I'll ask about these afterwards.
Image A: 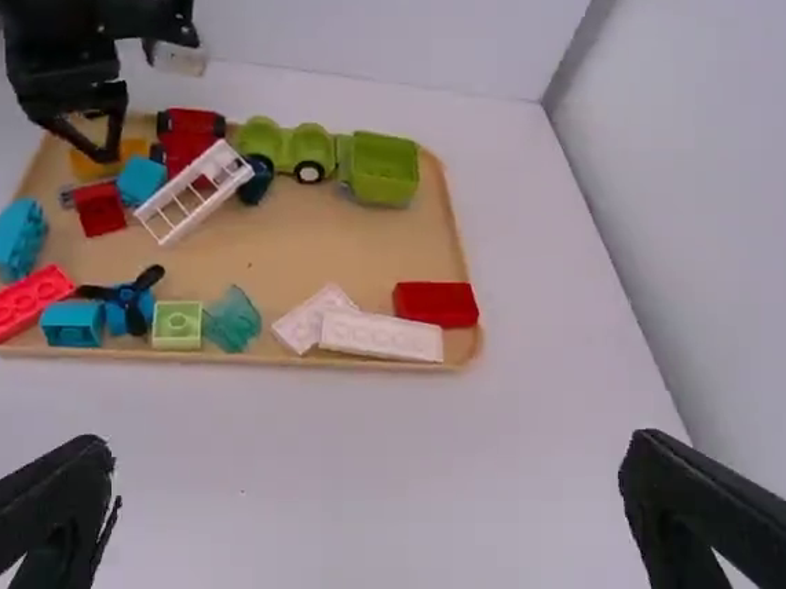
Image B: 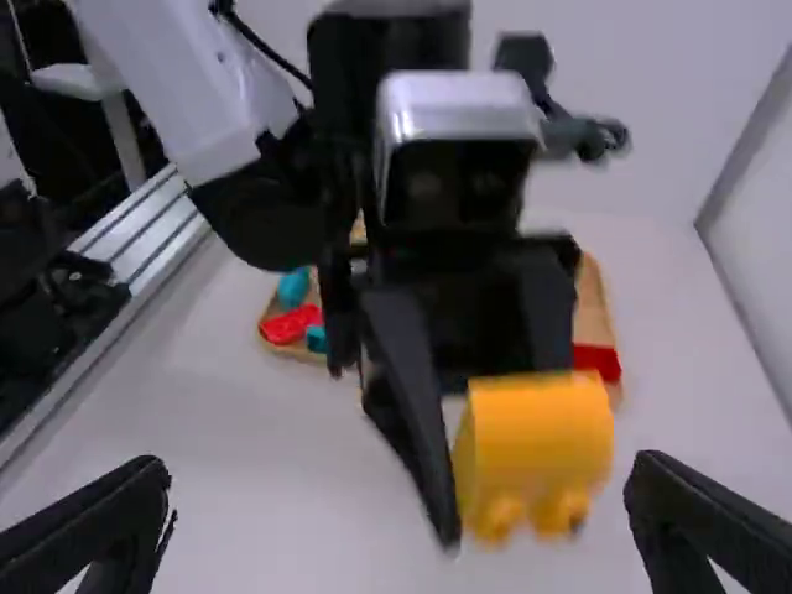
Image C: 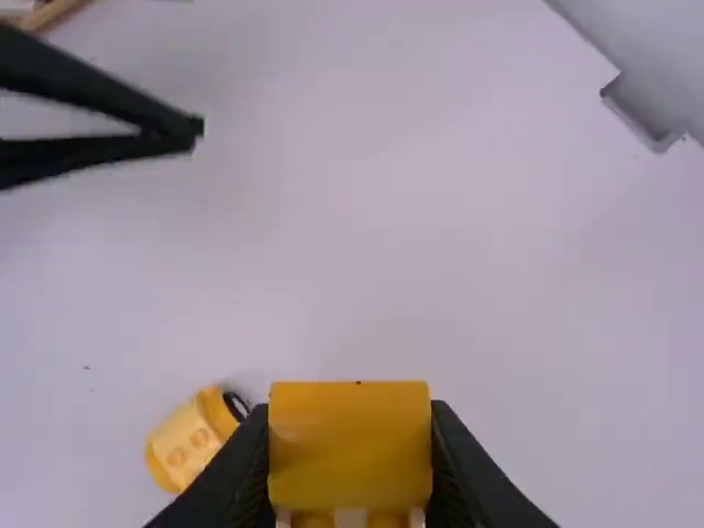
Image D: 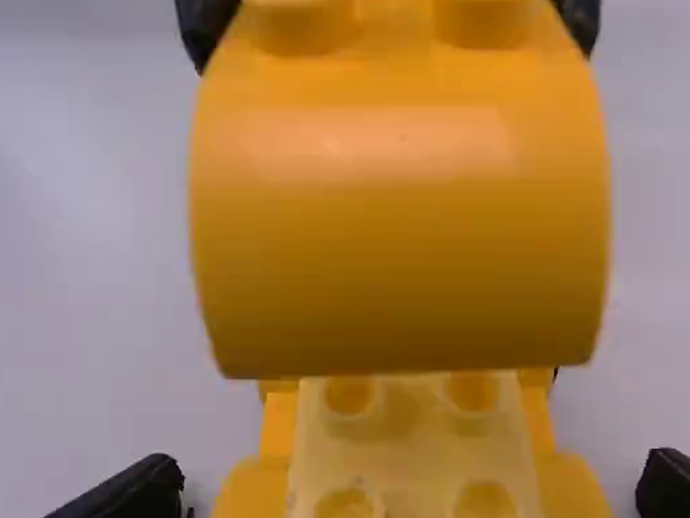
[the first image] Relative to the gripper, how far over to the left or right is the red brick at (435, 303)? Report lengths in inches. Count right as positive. +2.1
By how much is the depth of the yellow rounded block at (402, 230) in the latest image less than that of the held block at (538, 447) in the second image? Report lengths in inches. 2.6
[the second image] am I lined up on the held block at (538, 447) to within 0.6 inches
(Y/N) N
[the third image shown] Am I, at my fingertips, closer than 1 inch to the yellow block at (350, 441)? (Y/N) Y
